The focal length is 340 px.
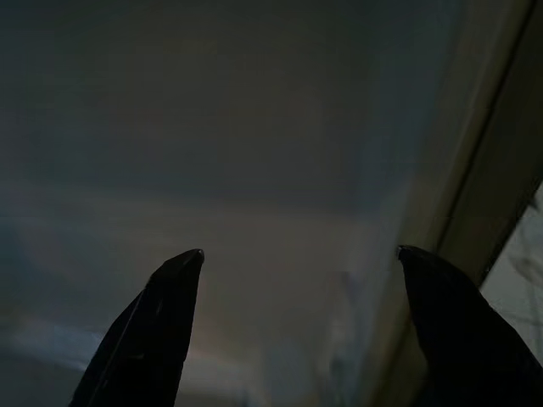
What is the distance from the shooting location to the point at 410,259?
0.10m

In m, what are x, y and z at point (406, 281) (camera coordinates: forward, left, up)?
(0.100, -0.039, -0.024)

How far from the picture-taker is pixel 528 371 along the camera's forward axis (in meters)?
0.07

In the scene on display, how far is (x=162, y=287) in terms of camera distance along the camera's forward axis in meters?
0.08

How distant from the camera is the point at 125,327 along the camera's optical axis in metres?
0.07

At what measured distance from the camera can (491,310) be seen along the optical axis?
7.6 cm

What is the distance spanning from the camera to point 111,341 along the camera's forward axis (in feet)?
0.23

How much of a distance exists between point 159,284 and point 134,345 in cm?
1.7

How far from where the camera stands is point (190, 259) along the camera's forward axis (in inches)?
3.99

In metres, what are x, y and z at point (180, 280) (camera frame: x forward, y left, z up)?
(0.088, 0.024, -0.021)

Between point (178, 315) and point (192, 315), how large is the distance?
0.62 inches

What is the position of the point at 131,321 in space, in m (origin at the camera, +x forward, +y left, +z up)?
(0.073, 0.030, -0.026)

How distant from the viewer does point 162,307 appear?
7.7cm

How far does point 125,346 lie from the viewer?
0.07m
